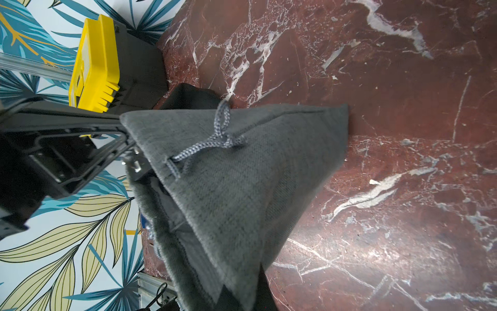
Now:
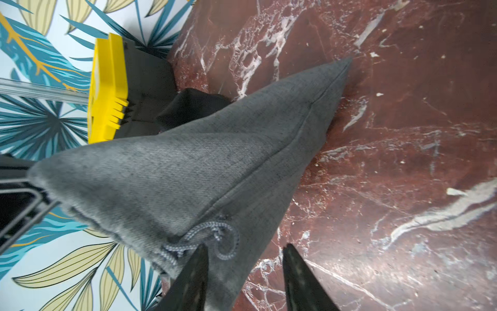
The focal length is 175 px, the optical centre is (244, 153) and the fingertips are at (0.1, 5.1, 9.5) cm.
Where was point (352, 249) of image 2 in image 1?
[307, 223]
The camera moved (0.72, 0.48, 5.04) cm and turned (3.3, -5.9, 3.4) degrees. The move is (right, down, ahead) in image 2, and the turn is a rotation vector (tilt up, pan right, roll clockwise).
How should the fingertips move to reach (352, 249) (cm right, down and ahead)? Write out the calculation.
Same point in image 1: (307, 223)
Lens distortion: small
With the camera's turn undone = (307, 223) rotated by (-3.3, 5.9, -3.4) degrees = (335, 234)
Shift in x = 335 - 352 = -17 px
Pixels from centre = 335 - 244 = 91 px
Depth = (focal length * move right - pixels from centre * move ahead) / shift = (175 * 0.72 - 91 * 5.04) / (-17) = (126 - 458.64) / (-17) = -332.64 / (-17) = 19.6 cm
Right of the camera ≈ 12.2 cm
Down from the camera ≈ 10.2 cm
From the fingertips = (right, down, depth) - fingertips = (12.2, 10.2, 19.6) - (0.1, 5.1, 9.5) = (12.1, 5.1, 10.1) cm
Would closing now pinch that exact spot? no
